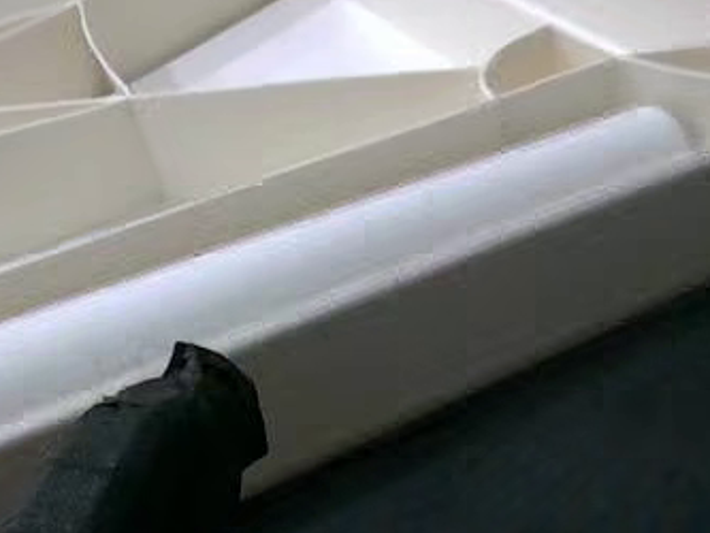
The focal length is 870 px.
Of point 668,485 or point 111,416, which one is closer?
point 111,416

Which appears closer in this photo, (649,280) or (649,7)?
(649,280)

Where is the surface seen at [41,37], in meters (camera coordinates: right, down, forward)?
(-0.107, -0.079, 0.322)

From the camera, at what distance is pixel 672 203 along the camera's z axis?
0.17 meters

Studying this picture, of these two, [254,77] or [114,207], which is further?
[254,77]

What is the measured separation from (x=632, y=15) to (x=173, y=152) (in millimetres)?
138

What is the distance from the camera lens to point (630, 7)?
25.6 cm

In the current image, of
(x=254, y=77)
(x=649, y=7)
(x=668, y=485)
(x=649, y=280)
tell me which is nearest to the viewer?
(x=668, y=485)

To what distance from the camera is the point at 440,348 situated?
0.17 m

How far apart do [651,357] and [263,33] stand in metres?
0.24

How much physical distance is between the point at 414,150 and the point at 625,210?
5.4 cm

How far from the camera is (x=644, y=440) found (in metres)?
0.17

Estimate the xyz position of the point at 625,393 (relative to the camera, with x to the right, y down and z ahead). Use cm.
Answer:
(5.5, 2.6, 17.5)

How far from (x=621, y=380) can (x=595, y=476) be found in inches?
1.04

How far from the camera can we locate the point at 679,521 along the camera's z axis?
148 millimetres

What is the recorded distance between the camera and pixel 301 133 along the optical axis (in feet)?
0.79

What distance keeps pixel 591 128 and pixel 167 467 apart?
14.4cm

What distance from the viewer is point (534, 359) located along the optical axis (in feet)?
0.60

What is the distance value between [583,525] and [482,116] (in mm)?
96

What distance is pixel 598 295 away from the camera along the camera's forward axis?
0.580 ft

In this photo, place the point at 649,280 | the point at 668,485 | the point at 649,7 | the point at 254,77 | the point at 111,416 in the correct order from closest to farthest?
1. the point at 111,416
2. the point at 668,485
3. the point at 649,280
4. the point at 649,7
5. the point at 254,77

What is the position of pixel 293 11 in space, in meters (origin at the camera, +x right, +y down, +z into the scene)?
(-0.026, -0.109, 0.386)

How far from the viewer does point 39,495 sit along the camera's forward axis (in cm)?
7.2
